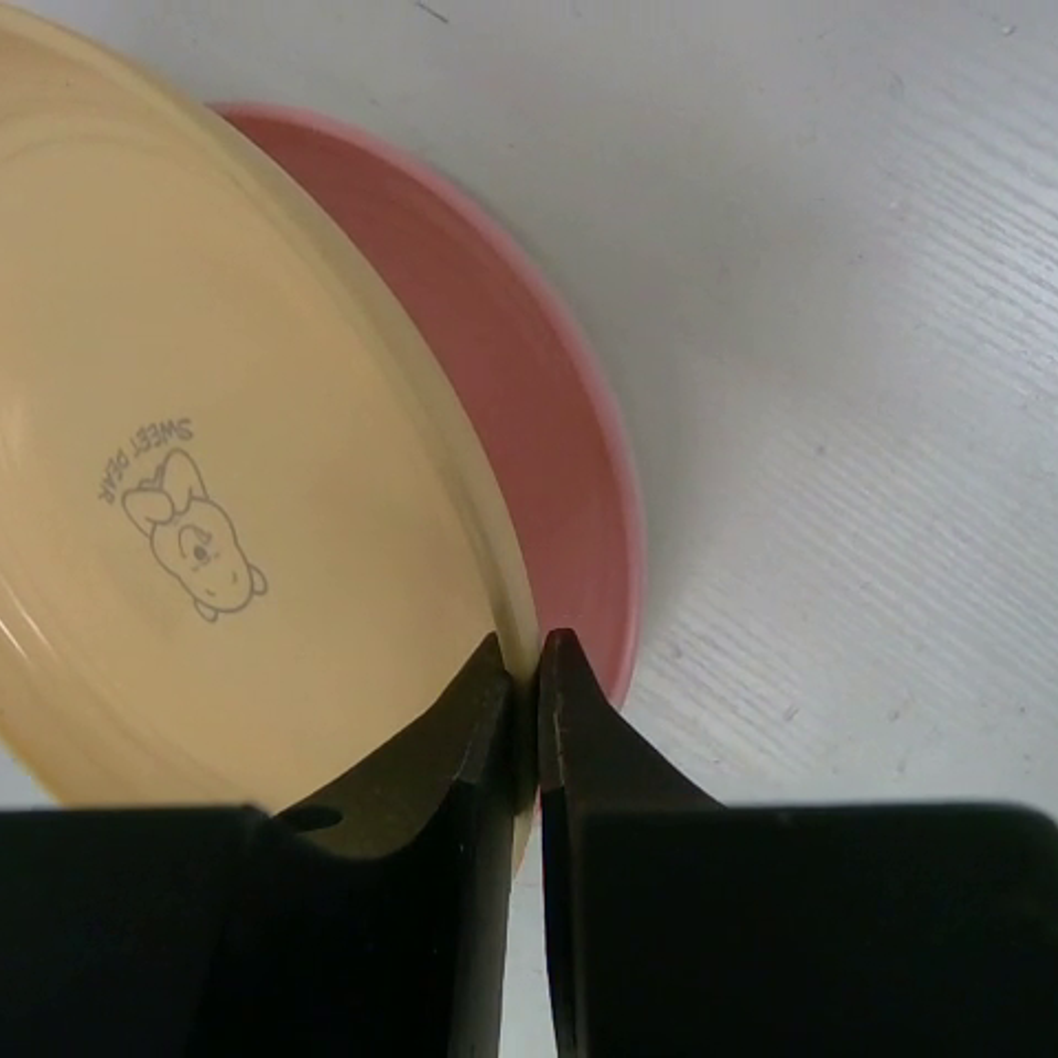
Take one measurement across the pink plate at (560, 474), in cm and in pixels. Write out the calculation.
Actual size ≈ 14.5 cm
Edge pixels: (339, 124), (639, 617)
Size in the image = √((639 − 339)² + (617 − 124)²) = 577 px
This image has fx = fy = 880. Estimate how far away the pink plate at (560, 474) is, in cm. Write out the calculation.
Distance from the camera = focal length × actual size / size in the image = 880 × 14.5 / 577 = 22.1 cm
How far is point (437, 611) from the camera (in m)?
0.160
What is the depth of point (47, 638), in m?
0.205
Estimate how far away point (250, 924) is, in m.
0.035
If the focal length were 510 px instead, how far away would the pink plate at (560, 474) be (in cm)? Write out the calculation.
Distance from the camera = focal length × actual size / size in the image = 510 × 14.5 / 577 = 12.8 cm
